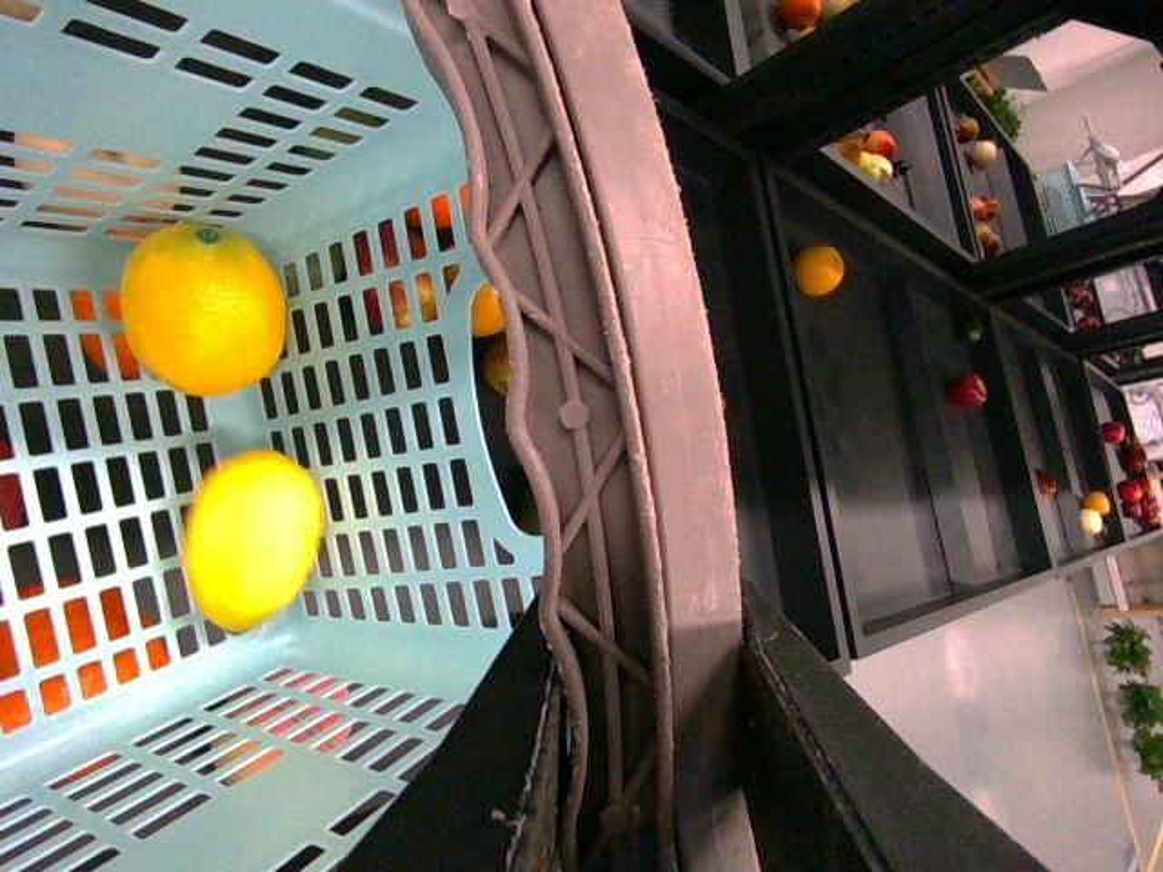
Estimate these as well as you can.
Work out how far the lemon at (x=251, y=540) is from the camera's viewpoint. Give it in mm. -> approximately 306 mm
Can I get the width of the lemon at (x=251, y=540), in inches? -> approximately 2.4 in
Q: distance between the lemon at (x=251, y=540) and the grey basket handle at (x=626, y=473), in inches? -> approximately 10.6 in
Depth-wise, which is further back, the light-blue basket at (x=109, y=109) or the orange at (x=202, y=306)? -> the orange
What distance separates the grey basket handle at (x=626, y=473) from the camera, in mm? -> approximately 81 mm
